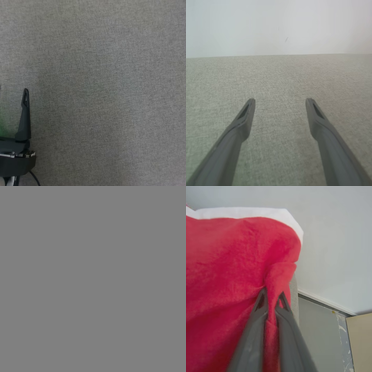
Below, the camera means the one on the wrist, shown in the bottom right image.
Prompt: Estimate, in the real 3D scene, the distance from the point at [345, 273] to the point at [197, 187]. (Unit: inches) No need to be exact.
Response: About 21 in.

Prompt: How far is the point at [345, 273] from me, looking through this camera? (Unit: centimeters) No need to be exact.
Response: The camera is 50 cm from the point at [345, 273].

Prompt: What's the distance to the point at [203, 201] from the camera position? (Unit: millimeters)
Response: 346 mm.

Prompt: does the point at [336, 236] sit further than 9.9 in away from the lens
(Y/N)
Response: Y.

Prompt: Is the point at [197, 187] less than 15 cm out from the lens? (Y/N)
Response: N.

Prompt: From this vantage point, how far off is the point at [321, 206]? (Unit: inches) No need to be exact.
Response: About 13 in.

